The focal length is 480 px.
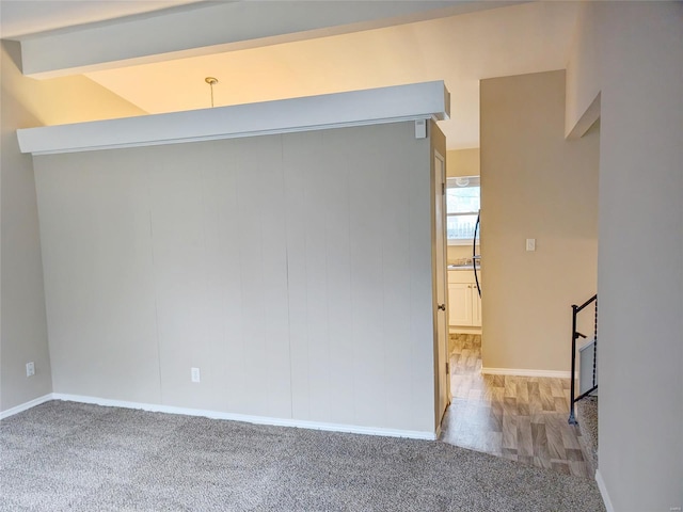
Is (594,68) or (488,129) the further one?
(488,129)

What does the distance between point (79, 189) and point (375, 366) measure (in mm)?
2784

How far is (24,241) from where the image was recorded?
3.93 meters

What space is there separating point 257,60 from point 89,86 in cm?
167

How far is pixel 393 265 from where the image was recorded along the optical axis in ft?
10.3

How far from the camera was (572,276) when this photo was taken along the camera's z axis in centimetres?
430

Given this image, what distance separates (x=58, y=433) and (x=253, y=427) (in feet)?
4.61

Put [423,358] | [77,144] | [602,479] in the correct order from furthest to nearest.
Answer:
[77,144] > [423,358] > [602,479]

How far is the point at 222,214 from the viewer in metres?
3.51

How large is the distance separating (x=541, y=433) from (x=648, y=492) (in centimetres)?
160

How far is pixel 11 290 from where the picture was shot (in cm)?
383

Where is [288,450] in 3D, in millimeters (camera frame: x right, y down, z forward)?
(-339, 1250, 3051)

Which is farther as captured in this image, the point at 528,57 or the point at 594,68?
the point at 528,57

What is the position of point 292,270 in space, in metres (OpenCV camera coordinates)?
(-0.34, 0.10, 3.37)

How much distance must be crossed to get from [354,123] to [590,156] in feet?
7.62

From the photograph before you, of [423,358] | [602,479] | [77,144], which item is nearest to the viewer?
[602,479]

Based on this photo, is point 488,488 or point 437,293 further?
point 437,293

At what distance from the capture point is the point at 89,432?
11.2 feet

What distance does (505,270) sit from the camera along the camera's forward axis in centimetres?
446

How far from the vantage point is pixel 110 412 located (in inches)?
149

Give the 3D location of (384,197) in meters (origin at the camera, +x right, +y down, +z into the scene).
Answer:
(0.28, -0.38, 3.12)

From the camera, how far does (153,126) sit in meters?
3.52

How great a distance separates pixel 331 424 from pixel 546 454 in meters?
1.41
